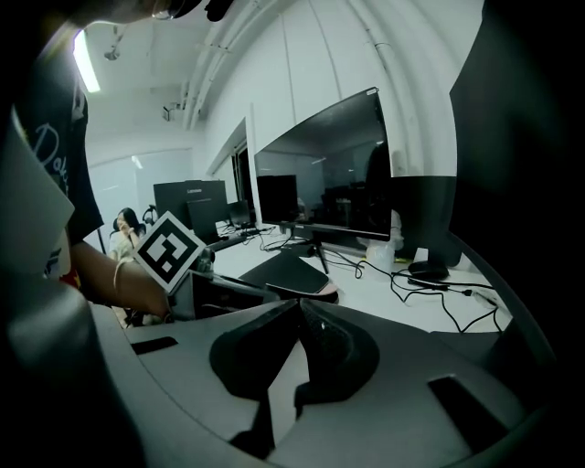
Input: Find the depth of the spot at (199, 241). A rough figure will do. Spell it out.
Output: Thirteen centimetres.
Input: So how far away from us is the spot at (346, 218) in this picture? A rough figure will do. Spell it out.
Output: Thirty-six centimetres.
Input: What's the distance from my viewpoint to the spot at (334, 184)? A rough figure will do. Spell it out.
Output: Thirty-six centimetres.
Input: From this vantage point, how far off is the spot at (240, 218)? A rough figure will do. Spell it out.
Output: One hundred twenty-seven centimetres.
